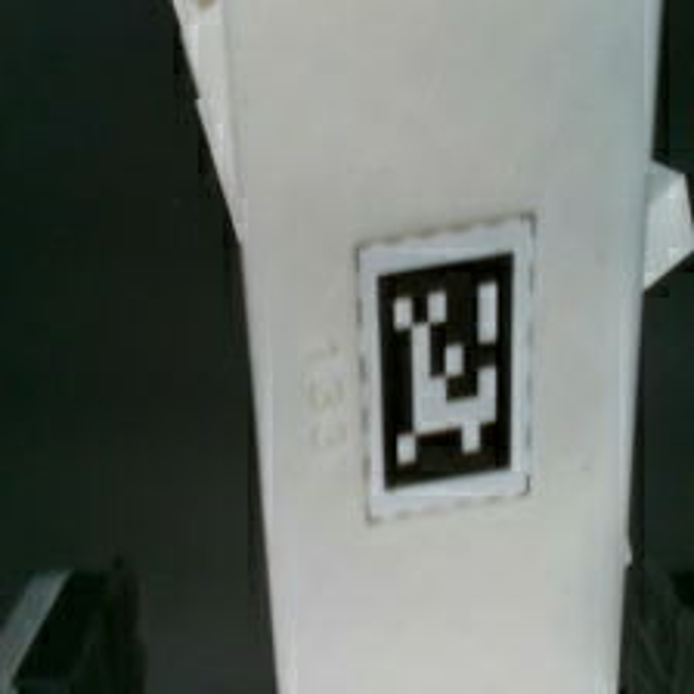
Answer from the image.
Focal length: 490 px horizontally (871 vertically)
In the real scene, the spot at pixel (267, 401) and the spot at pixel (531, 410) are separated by 4 cm, point to point.
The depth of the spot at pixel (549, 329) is 7 cm.
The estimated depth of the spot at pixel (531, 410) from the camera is 8 cm.
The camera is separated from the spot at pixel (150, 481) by 26 cm.
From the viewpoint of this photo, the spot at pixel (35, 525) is 26 cm away.
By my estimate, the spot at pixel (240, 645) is 28 cm from the camera.
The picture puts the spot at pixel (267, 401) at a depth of 8 cm.
